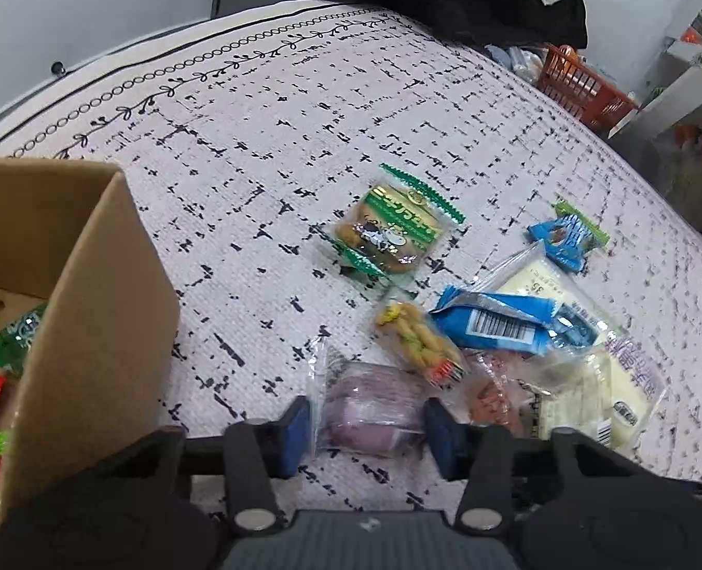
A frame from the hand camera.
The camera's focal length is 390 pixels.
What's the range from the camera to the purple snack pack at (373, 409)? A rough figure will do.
Approx. 136 millimeters.
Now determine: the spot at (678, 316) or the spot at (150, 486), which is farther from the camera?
The spot at (678, 316).
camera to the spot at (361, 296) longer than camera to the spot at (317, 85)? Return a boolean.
False
